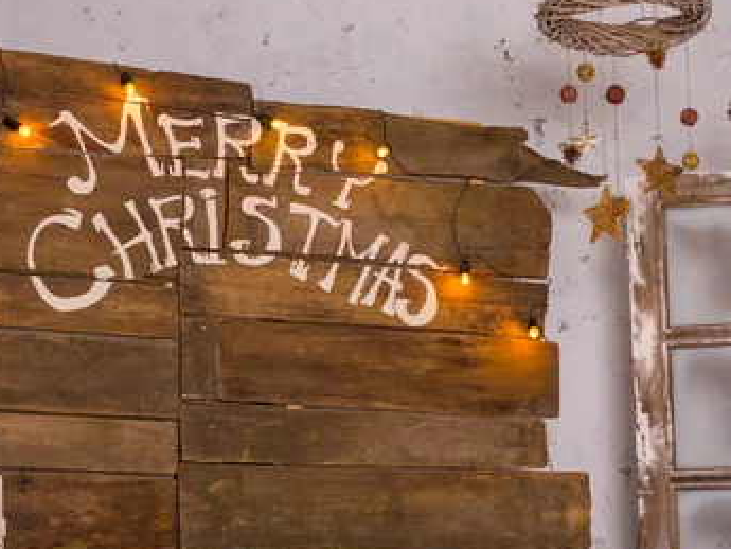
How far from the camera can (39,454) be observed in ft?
13.8

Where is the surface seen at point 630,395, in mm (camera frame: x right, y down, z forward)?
(863, 393, 5172)

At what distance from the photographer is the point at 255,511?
4395 millimetres

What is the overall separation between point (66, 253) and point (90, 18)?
96 cm

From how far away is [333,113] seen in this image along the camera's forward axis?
15.5ft

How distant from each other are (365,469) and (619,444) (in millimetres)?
1028

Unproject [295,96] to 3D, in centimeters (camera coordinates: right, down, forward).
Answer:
(-22, -56, 507)

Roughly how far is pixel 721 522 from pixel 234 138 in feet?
6.31

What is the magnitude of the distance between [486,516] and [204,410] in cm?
91

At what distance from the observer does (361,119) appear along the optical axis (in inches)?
187

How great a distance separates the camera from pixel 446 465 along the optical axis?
465 centimetres

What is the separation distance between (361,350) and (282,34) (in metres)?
1.13

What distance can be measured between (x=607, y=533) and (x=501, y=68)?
5.11 ft

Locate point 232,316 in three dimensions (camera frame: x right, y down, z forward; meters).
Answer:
(-0.38, 0.12, 4.49)

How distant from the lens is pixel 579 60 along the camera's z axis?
533 centimetres

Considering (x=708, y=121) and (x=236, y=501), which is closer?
(x=236, y=501)

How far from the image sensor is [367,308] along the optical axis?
15.3ft

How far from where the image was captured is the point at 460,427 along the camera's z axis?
4.69 m

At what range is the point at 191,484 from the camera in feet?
14.2

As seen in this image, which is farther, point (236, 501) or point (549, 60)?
point (549, 60)
